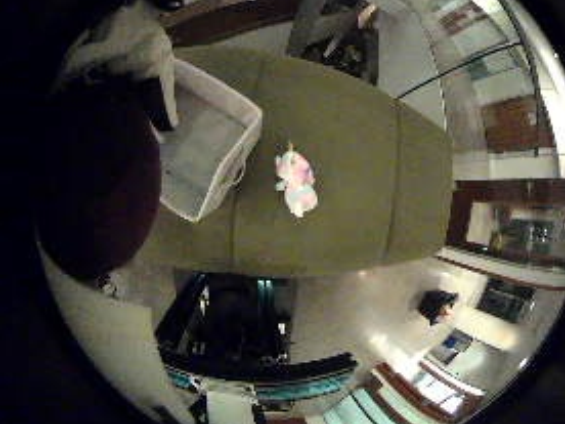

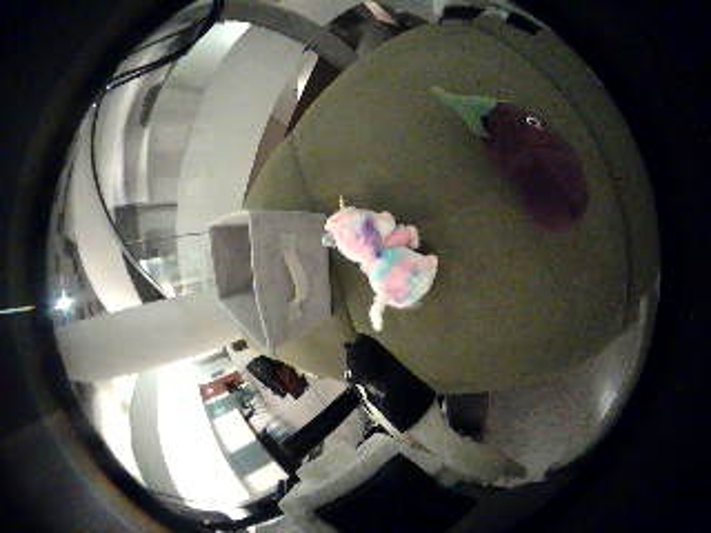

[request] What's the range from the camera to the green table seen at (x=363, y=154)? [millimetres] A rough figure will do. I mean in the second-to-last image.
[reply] 447 mm.
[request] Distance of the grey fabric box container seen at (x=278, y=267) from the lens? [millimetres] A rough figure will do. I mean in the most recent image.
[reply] 255 mm.
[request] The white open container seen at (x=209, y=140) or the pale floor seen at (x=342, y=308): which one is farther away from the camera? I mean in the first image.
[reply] The pale floor.
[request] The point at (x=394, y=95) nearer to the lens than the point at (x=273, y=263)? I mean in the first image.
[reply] No.
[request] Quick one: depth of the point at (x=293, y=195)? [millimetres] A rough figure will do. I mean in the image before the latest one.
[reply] 357 mm.
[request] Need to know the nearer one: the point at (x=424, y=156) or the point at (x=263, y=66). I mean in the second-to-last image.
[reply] The point at (x=263, y=66).
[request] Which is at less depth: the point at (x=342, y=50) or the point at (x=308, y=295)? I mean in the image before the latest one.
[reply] The point at (x=308, y=295).
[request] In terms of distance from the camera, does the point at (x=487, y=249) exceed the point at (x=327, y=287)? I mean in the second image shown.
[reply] No.
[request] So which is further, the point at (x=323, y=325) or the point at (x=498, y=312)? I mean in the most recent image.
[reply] The point at (x=323, y=325).
